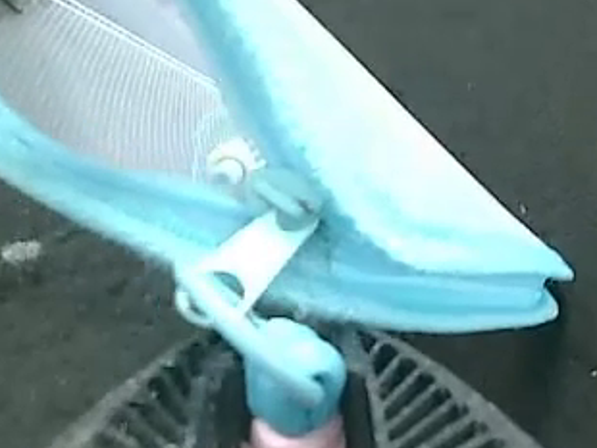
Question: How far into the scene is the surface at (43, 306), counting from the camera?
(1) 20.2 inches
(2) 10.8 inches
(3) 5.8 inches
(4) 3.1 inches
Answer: (2)

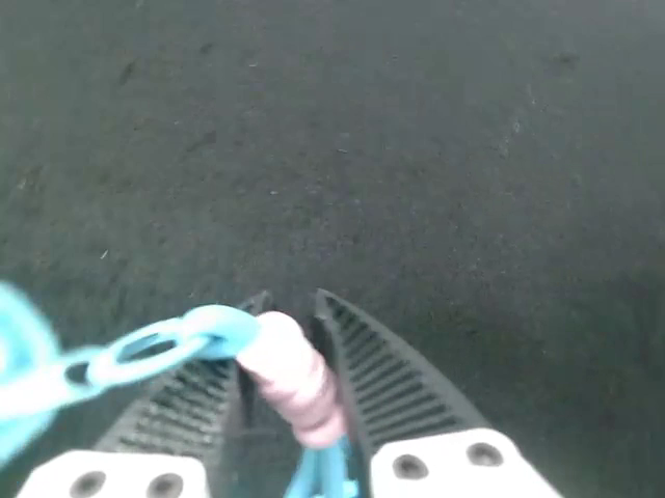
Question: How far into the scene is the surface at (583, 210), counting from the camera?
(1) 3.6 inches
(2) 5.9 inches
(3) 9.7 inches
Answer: (3)

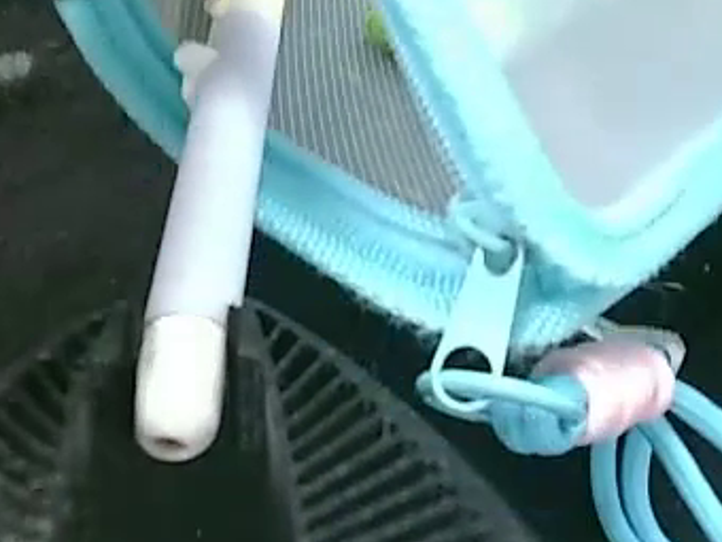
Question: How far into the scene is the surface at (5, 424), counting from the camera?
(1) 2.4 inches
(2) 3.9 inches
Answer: (2)

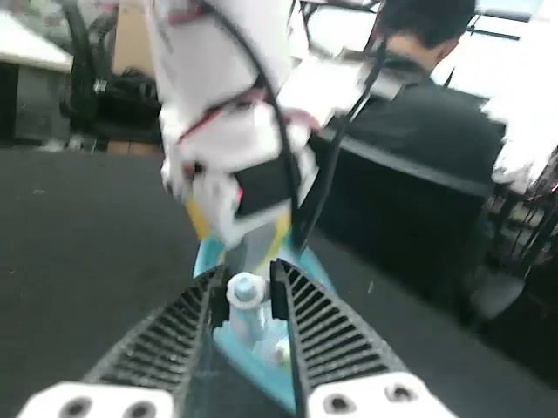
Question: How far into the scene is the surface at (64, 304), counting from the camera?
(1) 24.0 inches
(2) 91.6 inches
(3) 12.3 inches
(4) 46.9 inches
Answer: (3)

